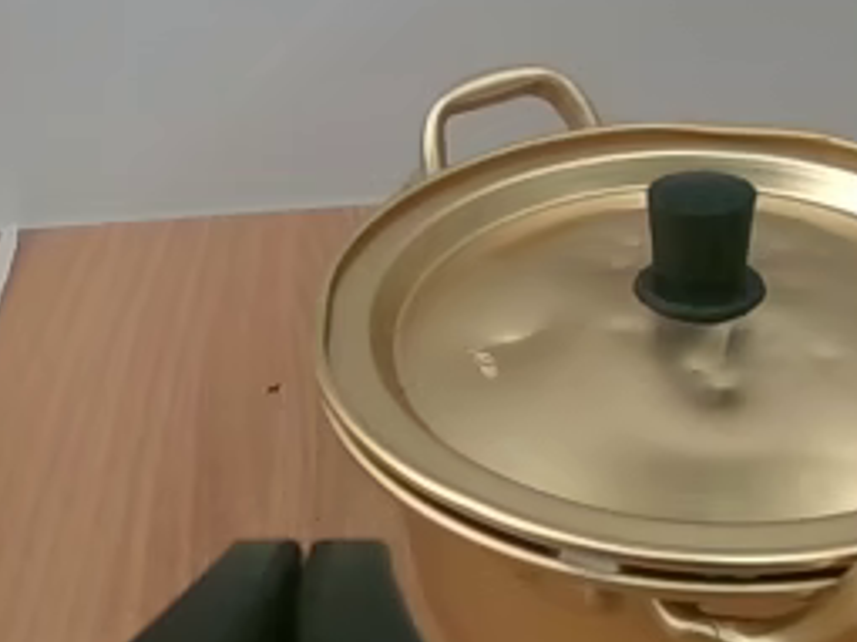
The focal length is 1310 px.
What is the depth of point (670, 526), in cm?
22.4
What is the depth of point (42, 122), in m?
0.473
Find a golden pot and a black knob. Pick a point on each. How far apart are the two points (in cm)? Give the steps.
Golden pot: at (710, 401), depth ≈ 25.5 cm
Black knob: at (704, 277), depth ≈ 27.2 cm
Difference in the image plane ≈ 2.4 cm
Depth difference = 27.2 - 25.5 = 1.7 cm
Distance = √(difference in the image plane² + depth difference²) = √(2.4² + 1.7²) = 2.9 cm
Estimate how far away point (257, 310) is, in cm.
43.5
